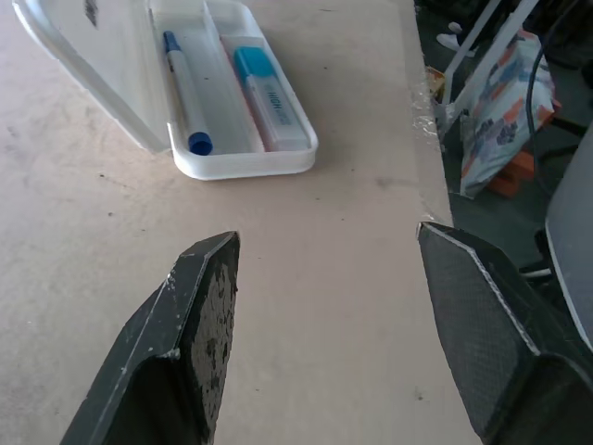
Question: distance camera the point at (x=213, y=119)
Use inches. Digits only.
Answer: 8.8

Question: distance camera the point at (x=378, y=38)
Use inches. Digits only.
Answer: 14.5

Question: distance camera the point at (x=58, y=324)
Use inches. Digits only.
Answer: 5.3

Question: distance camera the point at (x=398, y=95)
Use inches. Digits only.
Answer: 12.0

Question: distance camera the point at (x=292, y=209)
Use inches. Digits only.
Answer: 7.9

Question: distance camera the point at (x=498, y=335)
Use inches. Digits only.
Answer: 2.6

